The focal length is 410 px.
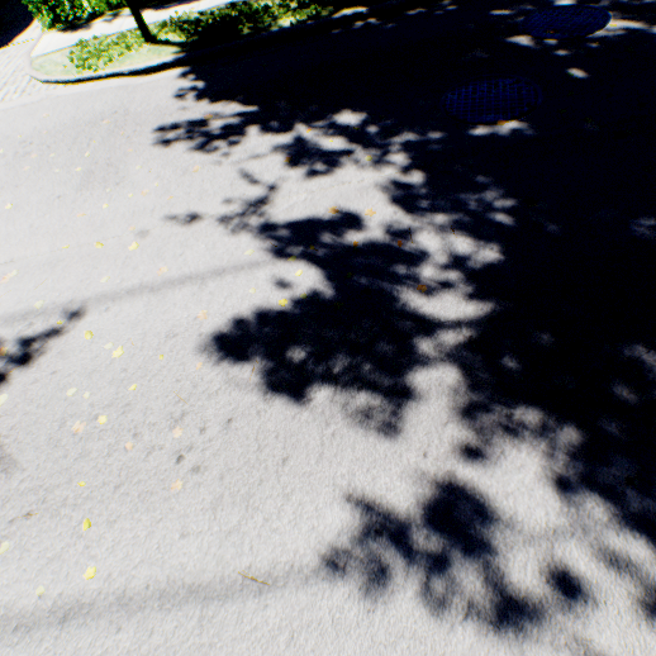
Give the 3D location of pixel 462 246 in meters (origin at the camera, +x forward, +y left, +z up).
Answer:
(3.58, -1.22, 0.73)

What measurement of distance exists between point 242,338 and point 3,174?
17.6ft

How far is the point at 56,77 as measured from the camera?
26.1 ft

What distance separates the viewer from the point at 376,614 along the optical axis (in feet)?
7.15

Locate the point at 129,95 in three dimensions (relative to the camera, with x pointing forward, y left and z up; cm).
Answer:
(710, 325, 384)

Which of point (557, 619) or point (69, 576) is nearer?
point (557, 619)

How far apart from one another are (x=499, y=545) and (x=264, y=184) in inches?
167

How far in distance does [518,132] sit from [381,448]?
149 inches

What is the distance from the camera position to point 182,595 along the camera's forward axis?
97.6 inches

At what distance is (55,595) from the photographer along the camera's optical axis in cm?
267

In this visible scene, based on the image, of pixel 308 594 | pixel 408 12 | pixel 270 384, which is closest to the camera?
pixel 308 594

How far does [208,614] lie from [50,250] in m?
4.39

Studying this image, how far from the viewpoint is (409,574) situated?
2251 mm

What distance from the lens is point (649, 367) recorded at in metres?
2.58

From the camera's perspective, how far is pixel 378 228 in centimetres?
395

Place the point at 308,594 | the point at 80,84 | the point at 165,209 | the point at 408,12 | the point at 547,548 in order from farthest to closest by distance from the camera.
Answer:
the point at 80,84
the point at 408,12
the point at 165,209
the point at 308,594
the point at 547,548

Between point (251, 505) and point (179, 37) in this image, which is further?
point (179, 37)

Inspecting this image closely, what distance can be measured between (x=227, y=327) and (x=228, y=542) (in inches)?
68.7

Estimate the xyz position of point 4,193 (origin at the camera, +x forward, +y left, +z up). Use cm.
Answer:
(597, 441, 184)

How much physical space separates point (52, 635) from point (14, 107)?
28.6 ft

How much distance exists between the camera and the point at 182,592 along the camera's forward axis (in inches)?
98.1

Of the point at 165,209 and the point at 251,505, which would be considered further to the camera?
the point at 165,209

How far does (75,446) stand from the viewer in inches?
130
